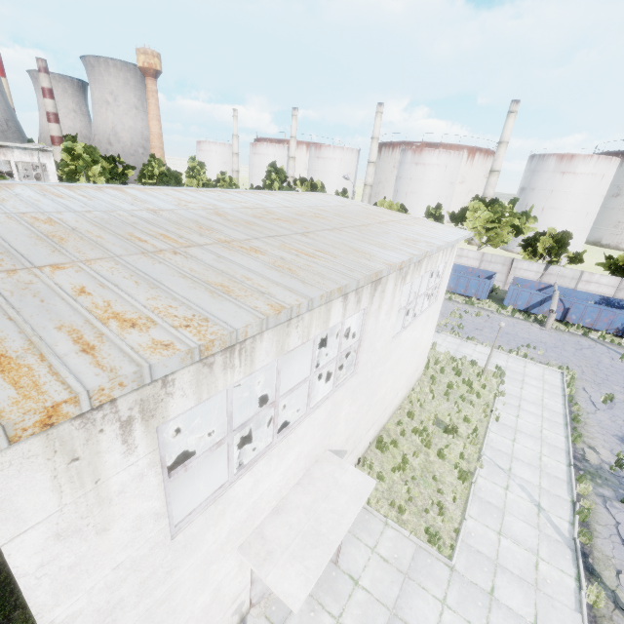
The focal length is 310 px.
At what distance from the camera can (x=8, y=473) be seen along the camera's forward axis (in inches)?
99.6

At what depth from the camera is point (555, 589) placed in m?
8.64

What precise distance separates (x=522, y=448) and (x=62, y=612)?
15681mm

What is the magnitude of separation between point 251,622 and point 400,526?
4.92 metres

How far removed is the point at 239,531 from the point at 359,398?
15.8ft

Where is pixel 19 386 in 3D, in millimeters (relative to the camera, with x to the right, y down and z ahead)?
(-2212, 563, 2355)

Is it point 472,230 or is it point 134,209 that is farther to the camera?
point 472,230

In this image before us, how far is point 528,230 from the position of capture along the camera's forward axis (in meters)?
35.6

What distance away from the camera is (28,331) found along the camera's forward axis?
2.92m

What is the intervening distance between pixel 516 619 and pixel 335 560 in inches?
185

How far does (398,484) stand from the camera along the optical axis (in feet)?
36.9

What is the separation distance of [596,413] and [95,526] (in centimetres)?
2149

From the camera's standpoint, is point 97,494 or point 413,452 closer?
point 97,494

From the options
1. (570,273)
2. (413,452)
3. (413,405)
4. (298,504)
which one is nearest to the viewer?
(298,504)

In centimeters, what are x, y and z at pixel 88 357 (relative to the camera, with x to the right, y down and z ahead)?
(-198, 40, 276)

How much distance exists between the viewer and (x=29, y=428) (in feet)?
7.20

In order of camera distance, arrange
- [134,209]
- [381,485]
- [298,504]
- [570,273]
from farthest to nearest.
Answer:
[570,273] → [381,485] → [134,209] → [298,504]

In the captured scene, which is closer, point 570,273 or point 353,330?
point 353,330

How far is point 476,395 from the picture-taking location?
54.0 feet

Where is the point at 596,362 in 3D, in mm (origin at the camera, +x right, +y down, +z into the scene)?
(19542, 3453, 21453)

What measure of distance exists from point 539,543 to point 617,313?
24.7 m

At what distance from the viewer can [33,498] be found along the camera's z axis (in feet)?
9.02

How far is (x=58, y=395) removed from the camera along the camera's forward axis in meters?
2.35
